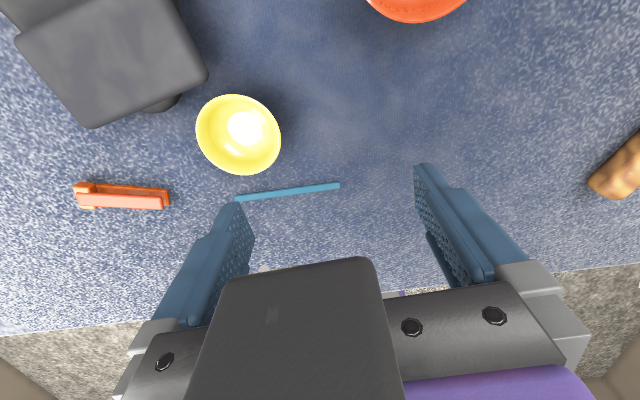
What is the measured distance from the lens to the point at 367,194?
0.347 m

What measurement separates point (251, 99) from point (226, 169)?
0.251 feet

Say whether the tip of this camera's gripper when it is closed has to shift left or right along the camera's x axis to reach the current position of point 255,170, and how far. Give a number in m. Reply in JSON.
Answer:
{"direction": "left", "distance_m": 0.071}

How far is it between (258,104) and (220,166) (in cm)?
7.6

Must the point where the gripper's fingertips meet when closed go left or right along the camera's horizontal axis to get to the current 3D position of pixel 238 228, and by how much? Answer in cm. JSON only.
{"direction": "left", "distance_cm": 4.8}

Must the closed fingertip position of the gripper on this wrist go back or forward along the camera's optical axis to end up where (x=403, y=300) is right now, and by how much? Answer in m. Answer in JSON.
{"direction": "back", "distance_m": 0.089}

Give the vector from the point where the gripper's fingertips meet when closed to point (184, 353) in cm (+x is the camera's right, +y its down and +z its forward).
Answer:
(-3.9, 3.6, -8.7)

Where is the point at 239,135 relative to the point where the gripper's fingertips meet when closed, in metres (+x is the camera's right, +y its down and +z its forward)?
(-0.089, -0.070, 0.138)

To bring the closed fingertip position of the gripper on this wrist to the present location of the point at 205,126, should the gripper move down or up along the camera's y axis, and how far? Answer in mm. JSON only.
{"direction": "up", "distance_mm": 74}

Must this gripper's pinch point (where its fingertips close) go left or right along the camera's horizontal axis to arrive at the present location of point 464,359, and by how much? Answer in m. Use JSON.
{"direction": "right", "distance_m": 0.024}

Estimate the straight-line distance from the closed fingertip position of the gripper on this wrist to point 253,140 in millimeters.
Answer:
173

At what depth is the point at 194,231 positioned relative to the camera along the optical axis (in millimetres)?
370

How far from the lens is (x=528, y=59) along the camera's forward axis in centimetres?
27.1

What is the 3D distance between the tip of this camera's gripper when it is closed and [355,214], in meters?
0.210

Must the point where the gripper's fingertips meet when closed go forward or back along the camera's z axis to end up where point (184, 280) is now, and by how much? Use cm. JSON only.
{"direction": "back", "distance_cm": 5.0}

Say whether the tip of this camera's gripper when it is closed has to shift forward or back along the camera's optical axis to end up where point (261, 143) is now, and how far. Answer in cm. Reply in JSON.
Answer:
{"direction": "forward", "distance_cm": 14.1}

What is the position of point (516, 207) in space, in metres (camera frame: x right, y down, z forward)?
(0.255, 0.010, 0.364)

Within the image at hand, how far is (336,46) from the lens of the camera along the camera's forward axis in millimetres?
261

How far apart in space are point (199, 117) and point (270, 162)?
0.076m

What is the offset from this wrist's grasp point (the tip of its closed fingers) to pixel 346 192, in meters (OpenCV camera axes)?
(0.028, -0.012, 0.187)
